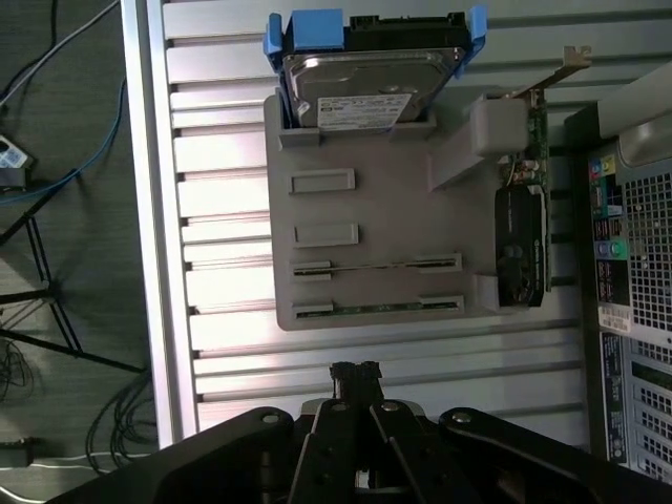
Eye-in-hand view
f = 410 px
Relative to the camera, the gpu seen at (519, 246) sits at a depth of 31 centimeters.
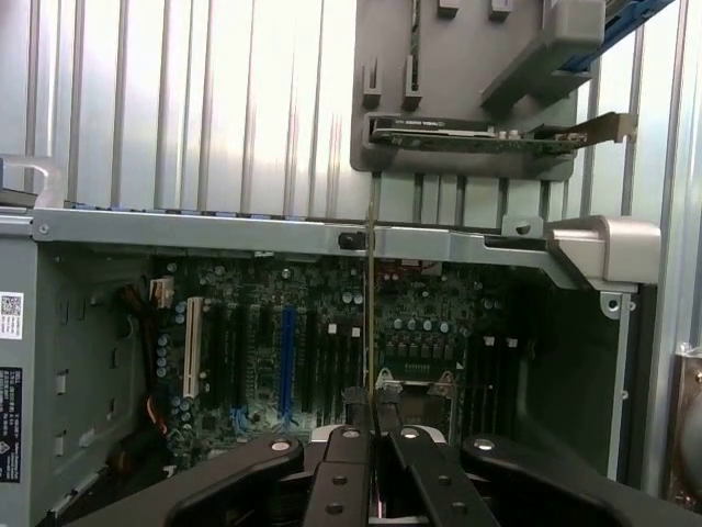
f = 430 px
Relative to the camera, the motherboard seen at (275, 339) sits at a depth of 38 centimeters.
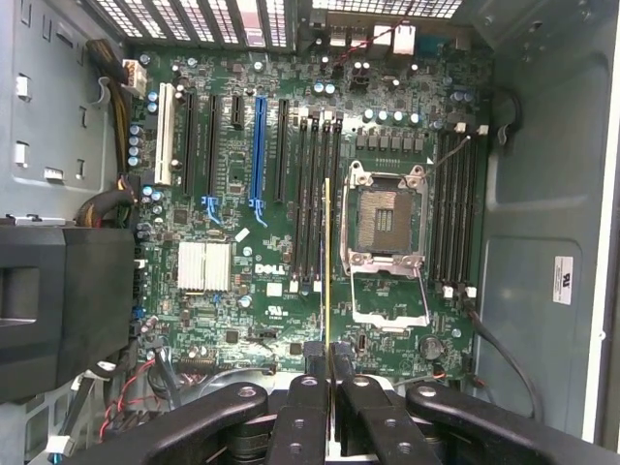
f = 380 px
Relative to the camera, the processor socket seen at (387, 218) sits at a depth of 34 centimeters.
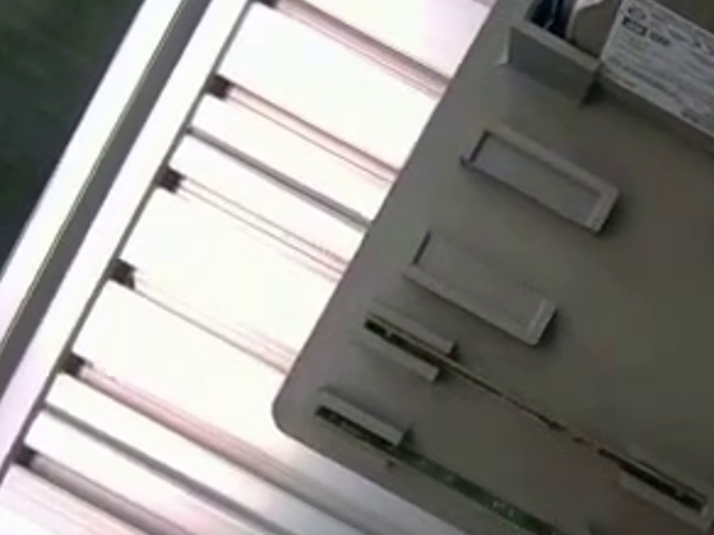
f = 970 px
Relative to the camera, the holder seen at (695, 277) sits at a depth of 35 centimeters.
